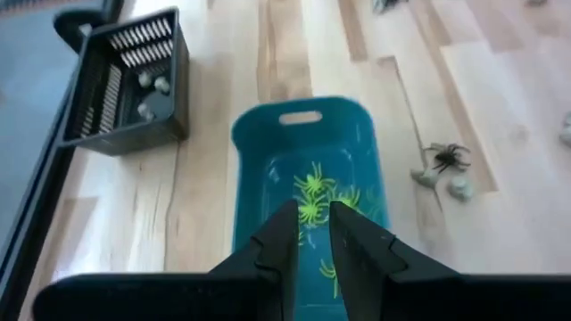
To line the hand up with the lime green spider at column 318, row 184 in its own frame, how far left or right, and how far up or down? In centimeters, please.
Go 1.4 cm to the right and 4.2 cm down.
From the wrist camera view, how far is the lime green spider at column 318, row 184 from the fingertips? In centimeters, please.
13.0 cm in a straight line.
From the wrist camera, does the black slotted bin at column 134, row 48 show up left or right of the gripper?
Confirmed: left.
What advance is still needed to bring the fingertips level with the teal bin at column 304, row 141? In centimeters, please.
About 14.3 cm along the axis.
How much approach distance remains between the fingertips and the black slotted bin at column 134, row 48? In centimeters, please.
About 26.9 cm, forward only.
